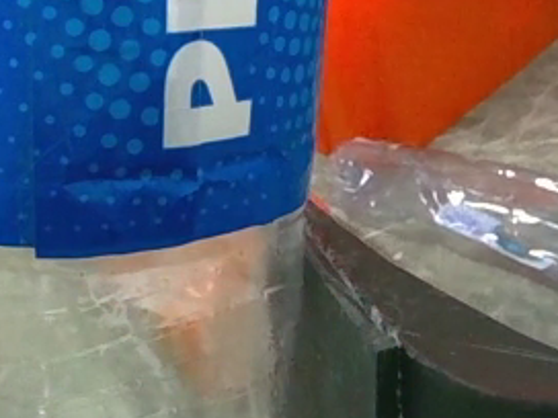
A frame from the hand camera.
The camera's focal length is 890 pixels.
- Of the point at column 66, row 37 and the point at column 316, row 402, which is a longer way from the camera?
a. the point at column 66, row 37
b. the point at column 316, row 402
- b
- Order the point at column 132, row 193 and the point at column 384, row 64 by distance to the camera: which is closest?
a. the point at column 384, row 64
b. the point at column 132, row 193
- b
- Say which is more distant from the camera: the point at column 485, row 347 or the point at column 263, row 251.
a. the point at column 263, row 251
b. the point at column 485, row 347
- a
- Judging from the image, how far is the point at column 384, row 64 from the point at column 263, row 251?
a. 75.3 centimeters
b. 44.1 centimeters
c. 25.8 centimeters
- b
